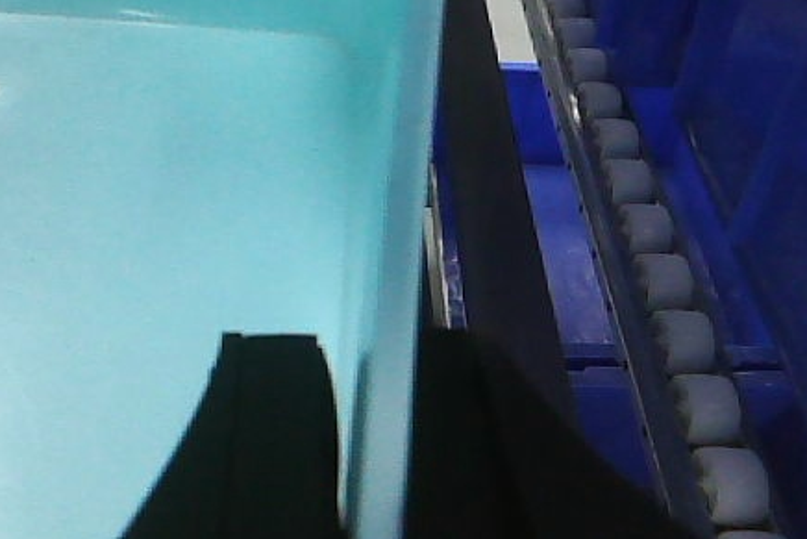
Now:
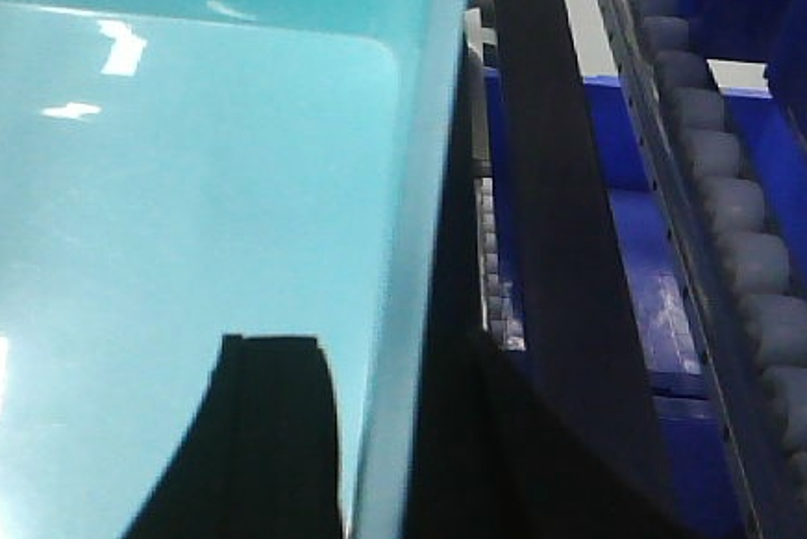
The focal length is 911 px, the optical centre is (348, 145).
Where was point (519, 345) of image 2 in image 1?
hidden
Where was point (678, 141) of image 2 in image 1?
[600, 169]
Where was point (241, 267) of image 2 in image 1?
hidden
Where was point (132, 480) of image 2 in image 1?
out of view
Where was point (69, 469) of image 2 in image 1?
out of view
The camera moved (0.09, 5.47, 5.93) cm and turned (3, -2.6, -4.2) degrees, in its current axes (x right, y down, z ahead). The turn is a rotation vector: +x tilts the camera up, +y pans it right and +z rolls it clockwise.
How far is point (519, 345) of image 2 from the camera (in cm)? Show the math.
Match in image 1: hidden, so can't triangulate
Depth ≈ 31.8 cm
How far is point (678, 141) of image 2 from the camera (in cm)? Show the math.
Match in image 1: (600, 169)
Lens distortion: small
Corrected for the turn = (600, 169) rotated by (-3, 2.6, 4.2) degrees = (642, 238)
Shift in y = 238 − 141 = 97 px
Pixels from centre = 238 − 145 = 93 px
Depth = (focal length × move down − pixels from centre × move ahead) / shift = (911 × 5.47 − 93 × 5.93) / 97 = (4983.17 − 551.49) / 97 = 4431.68 / 97 = 45.7 cm
